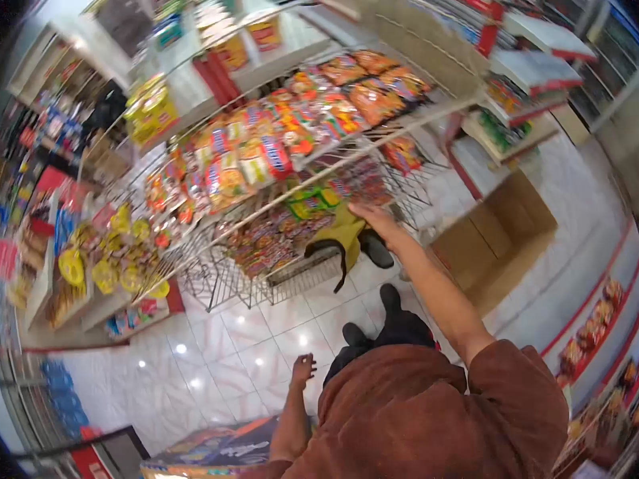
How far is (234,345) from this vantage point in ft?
4.712

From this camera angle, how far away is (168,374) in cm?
151.5

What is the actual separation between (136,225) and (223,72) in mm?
509

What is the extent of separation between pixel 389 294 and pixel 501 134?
113.4 cm

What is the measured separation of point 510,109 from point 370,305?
1.338 m

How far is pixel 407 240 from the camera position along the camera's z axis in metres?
0.476

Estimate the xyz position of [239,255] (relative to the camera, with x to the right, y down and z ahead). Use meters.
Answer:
(-0.356, 0.069, 1.059)

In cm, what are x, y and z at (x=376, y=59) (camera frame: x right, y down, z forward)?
(14.7, -47.9, 51.2)

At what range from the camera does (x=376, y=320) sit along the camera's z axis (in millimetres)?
1341

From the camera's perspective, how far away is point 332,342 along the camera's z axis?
1385 millimetres

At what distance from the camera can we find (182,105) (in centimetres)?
51.9

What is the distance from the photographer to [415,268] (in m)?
0.464

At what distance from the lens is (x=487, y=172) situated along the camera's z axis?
139.4cm

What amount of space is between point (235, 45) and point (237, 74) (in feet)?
0.277

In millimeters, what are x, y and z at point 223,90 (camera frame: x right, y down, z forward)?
(-255, -394, 528)

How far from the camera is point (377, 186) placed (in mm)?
1032

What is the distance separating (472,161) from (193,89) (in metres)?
1.775

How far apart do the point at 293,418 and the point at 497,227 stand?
36.87 inches
